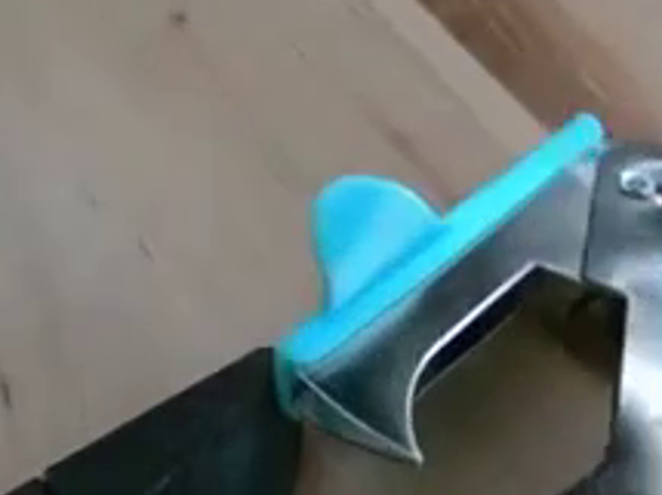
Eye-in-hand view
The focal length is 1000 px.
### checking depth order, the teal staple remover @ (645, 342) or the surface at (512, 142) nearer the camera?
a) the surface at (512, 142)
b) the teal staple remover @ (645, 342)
b

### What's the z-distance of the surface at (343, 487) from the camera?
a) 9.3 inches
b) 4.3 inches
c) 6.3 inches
b

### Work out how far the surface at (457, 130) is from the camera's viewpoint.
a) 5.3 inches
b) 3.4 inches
a

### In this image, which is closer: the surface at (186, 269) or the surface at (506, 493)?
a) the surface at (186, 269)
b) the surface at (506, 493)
b

